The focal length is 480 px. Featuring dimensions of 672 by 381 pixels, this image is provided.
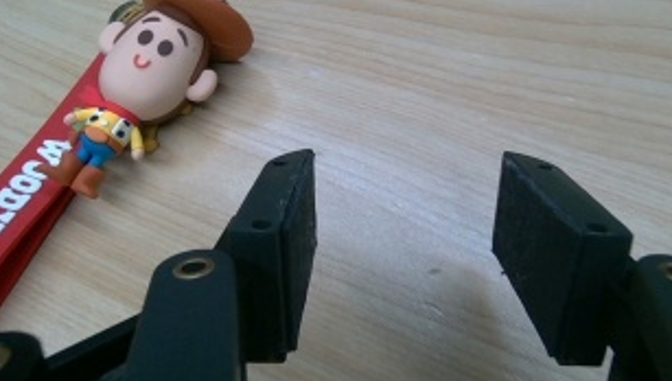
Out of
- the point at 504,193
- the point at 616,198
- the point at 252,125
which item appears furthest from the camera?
the point at 252,125

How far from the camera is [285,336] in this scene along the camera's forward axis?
7.9 centimetres

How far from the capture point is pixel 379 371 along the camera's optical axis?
0.369ft

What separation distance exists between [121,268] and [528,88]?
0.433 ft

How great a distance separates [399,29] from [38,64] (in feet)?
0.434

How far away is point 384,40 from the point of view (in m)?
0.165

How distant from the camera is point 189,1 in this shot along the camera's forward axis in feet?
0.465

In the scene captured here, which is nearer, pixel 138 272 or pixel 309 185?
pixel 309 185

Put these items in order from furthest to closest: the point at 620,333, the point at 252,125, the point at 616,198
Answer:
the point at 252,125, the point at 616,198, the point at 620,333

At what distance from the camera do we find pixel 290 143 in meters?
0.148

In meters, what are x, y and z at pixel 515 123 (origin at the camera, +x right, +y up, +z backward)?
(0.055, 0.020, -0.142)

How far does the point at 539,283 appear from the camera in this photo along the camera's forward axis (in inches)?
3.20

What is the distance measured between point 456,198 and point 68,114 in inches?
4.40

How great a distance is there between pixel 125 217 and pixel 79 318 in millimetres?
29

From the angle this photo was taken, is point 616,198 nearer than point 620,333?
No

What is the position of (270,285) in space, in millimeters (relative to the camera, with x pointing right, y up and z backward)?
(-10, -15, -75)

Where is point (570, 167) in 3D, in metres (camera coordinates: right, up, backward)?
(0.067, 0.007, -0.132)

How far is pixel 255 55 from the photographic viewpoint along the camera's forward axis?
0.169 meters

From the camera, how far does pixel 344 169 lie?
141 millimetres

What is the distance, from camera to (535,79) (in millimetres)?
149

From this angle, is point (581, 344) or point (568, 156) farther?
point (568, 156)

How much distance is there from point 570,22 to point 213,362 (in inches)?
6.40

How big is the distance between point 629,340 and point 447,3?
0.139 m
